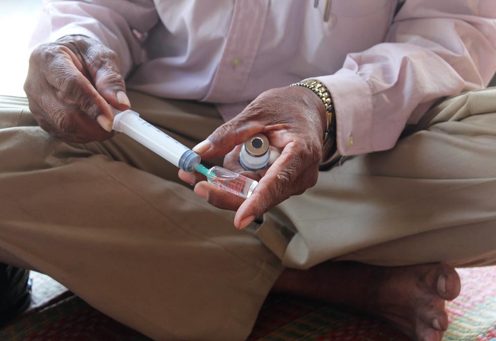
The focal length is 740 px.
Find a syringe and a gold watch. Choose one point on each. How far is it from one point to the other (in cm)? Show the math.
Syringe: pixel (180, 153), depth ≈ 54.9 cm
Gold watch: pixel (330, 120), depth ≈ 63.3 cm
Gap across the image ≈ 12.6 cm
Depth gap = 63.3 - 54.9 = 8.4 cm
Total distance = √(gap across the image² + depth gap²) = √(12.6² + 8.4²) = 15.1 cm
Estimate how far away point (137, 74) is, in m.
0.796
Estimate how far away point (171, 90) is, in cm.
75.4
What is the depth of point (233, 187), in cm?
54.4
